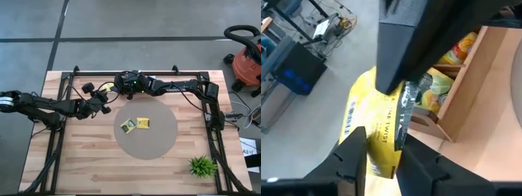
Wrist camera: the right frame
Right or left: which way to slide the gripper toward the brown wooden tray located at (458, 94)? Right for the brown wooden tray located at (458, 94).
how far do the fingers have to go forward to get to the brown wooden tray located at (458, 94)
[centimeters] 14.1 cm.
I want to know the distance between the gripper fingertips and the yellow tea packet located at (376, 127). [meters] About 0.009 m straight-line.
